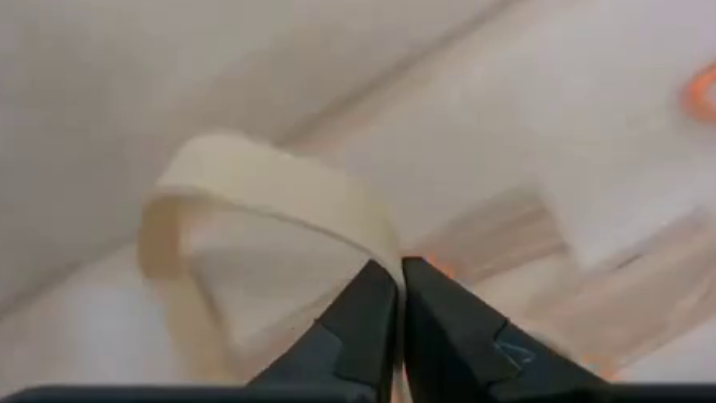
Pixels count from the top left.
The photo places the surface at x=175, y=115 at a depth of 17.4 cm.
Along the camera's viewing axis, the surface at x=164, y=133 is 17.5 cm out.
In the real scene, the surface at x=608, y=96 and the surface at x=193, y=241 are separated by 15.6 cm, point to point.
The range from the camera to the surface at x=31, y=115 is 17.0 cm.
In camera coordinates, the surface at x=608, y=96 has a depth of 18.3 cm.
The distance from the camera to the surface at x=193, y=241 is 18.3 cm.
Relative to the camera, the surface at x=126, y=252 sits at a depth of 18.2 cm.
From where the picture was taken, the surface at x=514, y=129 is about 18.3 cm away.
